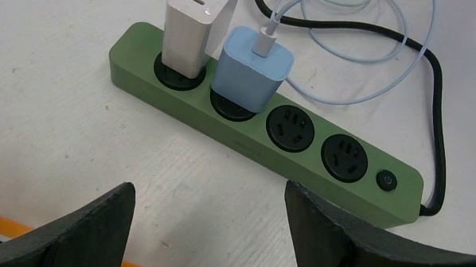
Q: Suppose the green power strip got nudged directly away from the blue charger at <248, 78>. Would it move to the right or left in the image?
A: right
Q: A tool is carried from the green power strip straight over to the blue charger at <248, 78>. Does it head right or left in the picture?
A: left
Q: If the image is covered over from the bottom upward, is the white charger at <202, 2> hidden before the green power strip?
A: no
